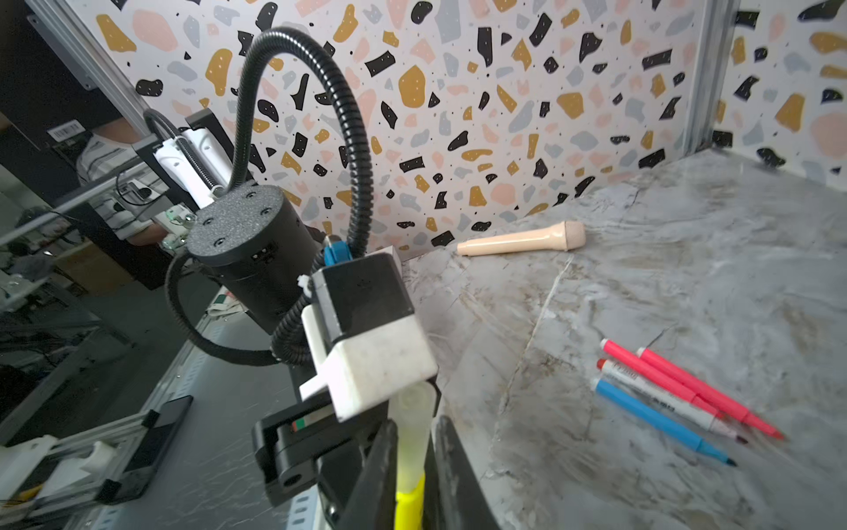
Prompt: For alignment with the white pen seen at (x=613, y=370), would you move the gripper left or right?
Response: Right

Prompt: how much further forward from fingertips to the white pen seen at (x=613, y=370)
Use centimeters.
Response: 20.0 centimeters

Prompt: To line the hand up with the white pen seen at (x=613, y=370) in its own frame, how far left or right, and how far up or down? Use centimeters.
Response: 22.9 centimeters to the right, 17.4 centimeters down

